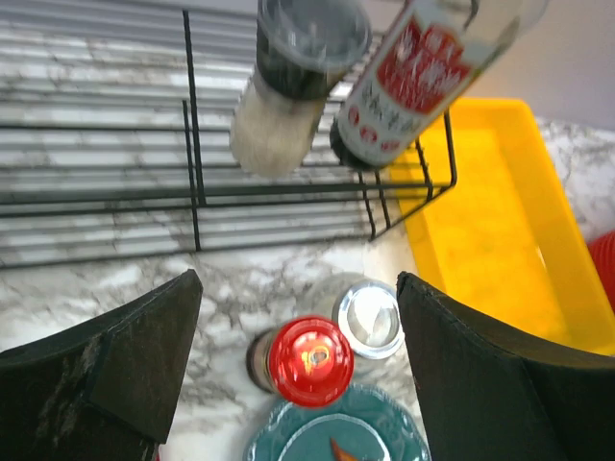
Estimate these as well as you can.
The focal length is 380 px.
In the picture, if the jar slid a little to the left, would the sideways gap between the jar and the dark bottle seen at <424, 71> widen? Yes.
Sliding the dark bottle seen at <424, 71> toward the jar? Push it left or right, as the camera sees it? Left.
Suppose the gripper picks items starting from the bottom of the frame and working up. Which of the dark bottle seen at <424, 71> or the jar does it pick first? The jar.
